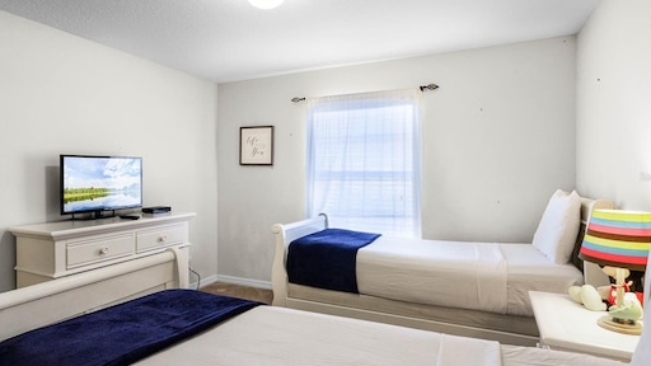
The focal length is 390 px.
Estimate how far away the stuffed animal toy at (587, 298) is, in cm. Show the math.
Endpoints: (569, 287), (606, 310)
Physical size ≈ 20.2 cm
Apparent size = √((606 − 569)² + (310 − 287)²) = 44 px
Depth = focal length × physical size ÷ apparent size = 390 × 20.2 ÷ 44 = 179.0 cm
